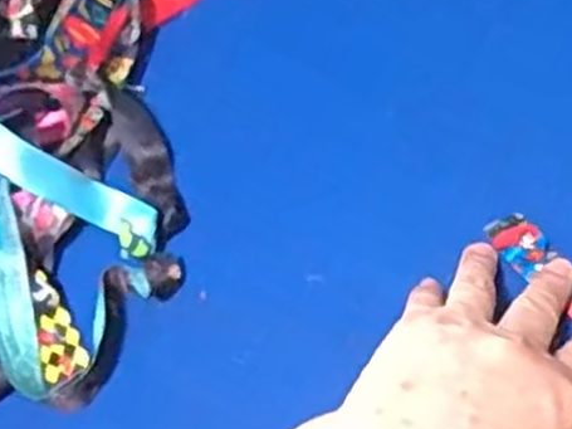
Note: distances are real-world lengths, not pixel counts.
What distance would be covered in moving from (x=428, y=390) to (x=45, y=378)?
20.6cm

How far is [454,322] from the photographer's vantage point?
1.135 feet

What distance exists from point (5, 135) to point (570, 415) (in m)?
0.300

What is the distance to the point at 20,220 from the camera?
47.2cm

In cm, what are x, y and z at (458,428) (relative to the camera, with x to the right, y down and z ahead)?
(5.8, 7.2, 30.9)

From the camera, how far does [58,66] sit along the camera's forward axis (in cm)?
48.8

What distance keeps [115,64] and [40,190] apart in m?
0.090

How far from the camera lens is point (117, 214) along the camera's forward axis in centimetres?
47.2

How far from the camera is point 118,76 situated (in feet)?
1.708

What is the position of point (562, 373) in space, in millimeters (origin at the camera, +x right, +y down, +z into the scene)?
(100, 57, 326)

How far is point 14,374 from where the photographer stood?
44.5 centimetres

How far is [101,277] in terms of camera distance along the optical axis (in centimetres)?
46.0

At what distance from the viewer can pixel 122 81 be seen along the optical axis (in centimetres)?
52.0

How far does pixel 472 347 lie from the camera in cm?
33.1

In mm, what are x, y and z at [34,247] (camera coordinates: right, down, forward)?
(-118, 16, 472)
